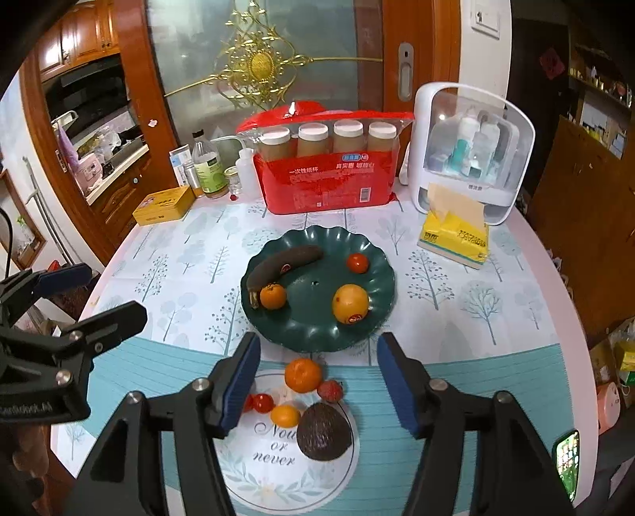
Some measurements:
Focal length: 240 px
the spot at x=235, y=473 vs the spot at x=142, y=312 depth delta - 10.9 centimeters
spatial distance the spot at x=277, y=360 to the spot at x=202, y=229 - 37.0 centimeters
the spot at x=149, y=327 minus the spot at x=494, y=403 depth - 29.7 centimeters
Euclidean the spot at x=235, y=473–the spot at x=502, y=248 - 62.6 centimeters
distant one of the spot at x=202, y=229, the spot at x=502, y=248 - the spot at x=202, y=229
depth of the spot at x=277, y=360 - 31.7 centimeters
